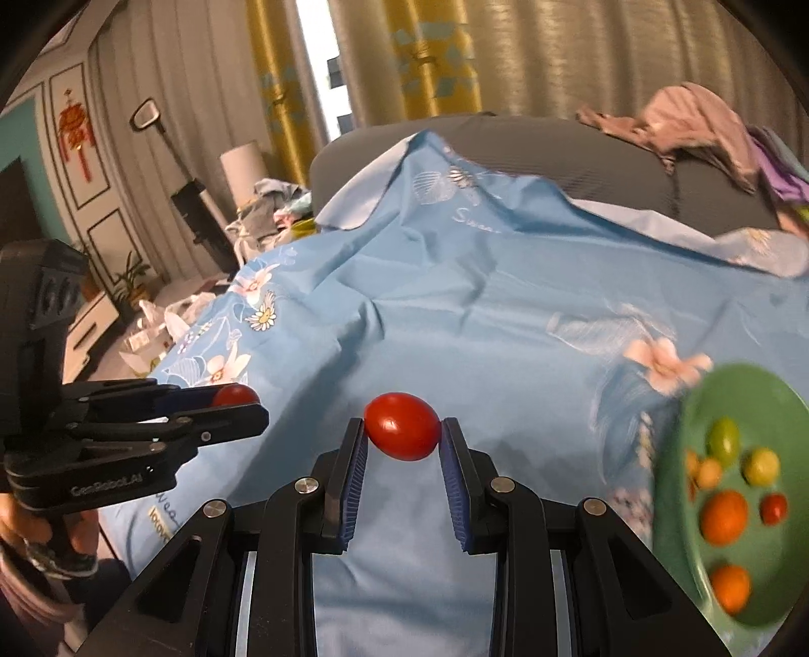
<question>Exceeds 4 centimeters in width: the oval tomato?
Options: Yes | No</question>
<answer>No</answer>
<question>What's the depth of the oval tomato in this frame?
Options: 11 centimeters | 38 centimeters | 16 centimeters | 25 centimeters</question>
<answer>11 centimeters</answer>
